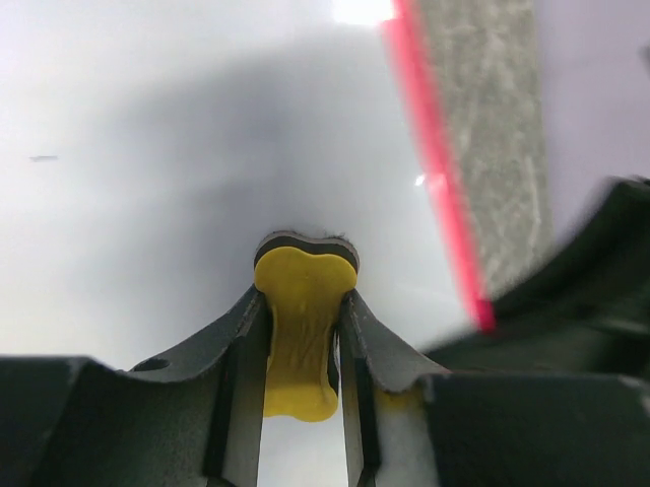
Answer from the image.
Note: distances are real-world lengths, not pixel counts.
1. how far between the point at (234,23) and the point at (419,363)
115 mm.
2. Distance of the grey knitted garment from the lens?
Grey knitted garment not visible.
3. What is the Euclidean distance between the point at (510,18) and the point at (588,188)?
279 mm.
